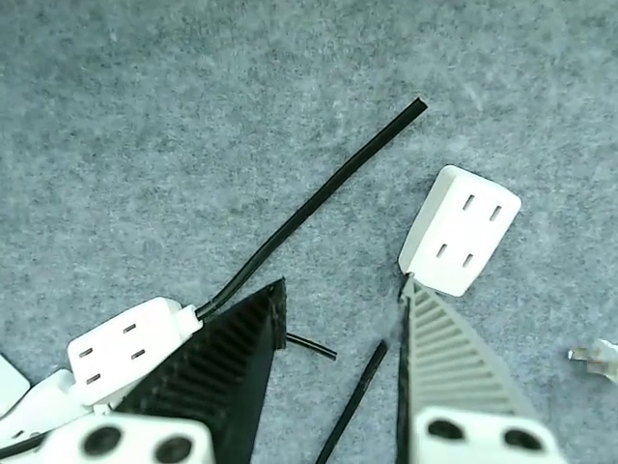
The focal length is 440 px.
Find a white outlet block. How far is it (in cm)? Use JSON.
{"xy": [466, 215], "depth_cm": 16.7}
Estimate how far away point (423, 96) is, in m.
0.172
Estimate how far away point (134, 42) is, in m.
0.165
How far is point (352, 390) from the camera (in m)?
0.220
